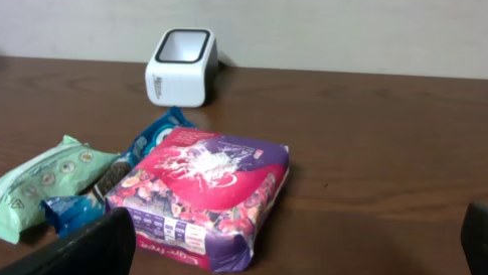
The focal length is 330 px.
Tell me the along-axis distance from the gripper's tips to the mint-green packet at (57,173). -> 7.3 inches forward.
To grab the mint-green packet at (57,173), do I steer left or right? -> The mint-green packet at (57,173)? left.
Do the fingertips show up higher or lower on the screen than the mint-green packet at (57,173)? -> In the camera image, the fingertips appear lower than the mint-green packet at (57,173).
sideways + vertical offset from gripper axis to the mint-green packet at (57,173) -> You'd move 8.9 inches left and 4.2 inches down.
